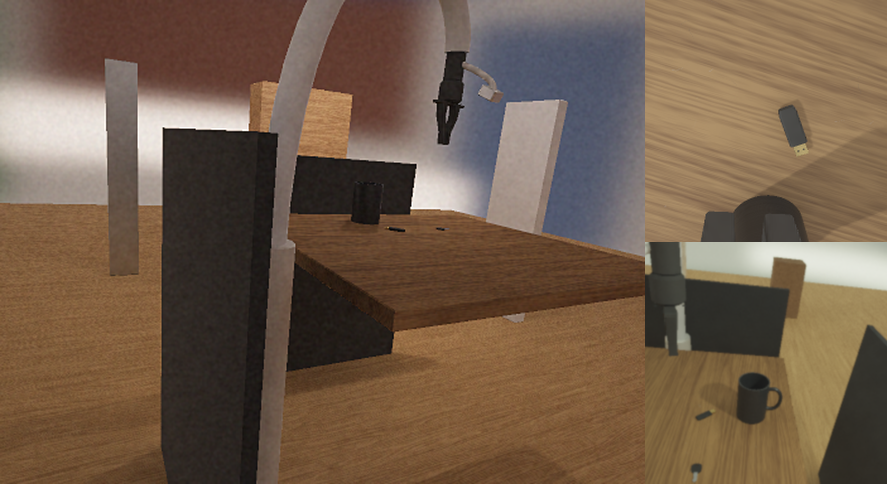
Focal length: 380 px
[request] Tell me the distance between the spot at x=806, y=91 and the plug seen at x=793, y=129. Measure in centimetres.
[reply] Around 3.7 cm.
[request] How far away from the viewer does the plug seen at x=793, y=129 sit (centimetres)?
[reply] Around 36.0 cm.
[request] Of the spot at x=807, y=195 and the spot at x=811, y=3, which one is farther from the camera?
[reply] The spot at x=807, y=195.
